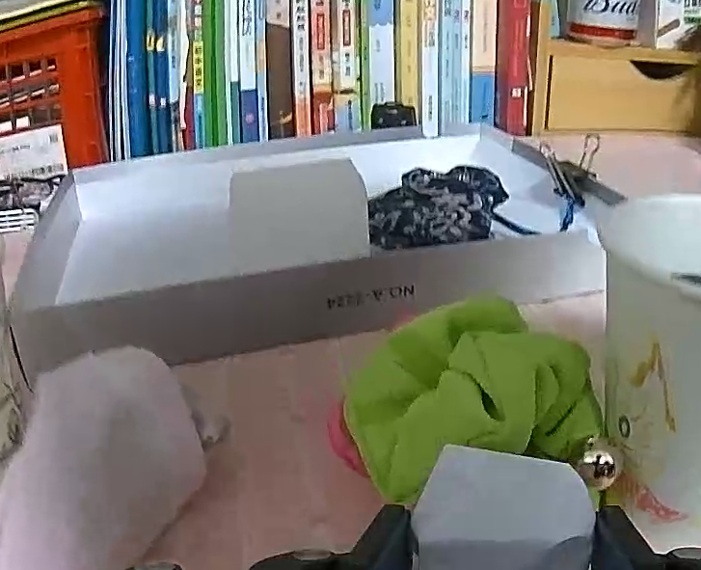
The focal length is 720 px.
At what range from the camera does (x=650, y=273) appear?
0.490 ft

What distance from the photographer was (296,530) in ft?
0.68

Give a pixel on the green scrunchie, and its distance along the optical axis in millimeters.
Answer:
(473, 391), 181 millimeters

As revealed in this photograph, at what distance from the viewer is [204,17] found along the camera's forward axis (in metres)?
0.57

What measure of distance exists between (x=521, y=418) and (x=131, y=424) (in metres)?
0.10

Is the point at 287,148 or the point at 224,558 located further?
the point at 287,148

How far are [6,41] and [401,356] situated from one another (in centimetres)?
45.9

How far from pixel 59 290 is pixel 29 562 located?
22.8 cm

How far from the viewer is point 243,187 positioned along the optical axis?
298mm

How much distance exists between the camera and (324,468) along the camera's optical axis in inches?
9.10

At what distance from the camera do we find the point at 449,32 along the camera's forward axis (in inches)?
24.51

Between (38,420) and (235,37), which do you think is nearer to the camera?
(38,420)

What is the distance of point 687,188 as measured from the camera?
48.9 centimetres

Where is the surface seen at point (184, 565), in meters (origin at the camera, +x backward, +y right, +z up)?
(-0.195, -0.051, -0.079)

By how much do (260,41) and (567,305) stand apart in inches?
15.24

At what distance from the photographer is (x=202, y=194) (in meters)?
0.48

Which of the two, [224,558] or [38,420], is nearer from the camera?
[38,420]

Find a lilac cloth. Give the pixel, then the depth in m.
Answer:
(92,455), 0.175 m

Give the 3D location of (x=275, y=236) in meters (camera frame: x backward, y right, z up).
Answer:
(-0.292, -0.031, 0.020)

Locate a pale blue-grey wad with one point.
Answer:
[501,524]
